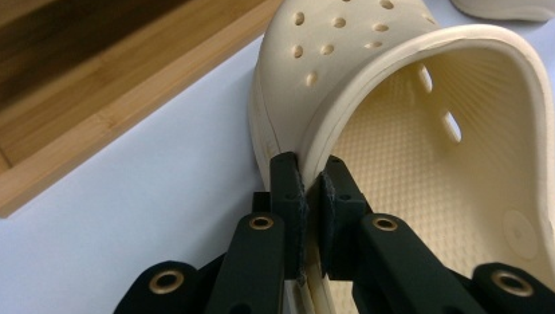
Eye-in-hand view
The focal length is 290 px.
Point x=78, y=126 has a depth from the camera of 19.4 cm.
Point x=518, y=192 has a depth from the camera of 12.2 cm.
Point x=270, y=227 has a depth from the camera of 7.0 cm.
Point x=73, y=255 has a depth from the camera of 16.2 cm.
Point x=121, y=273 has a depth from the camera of 15.8 cm.
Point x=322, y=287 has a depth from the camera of 8.7 cm.
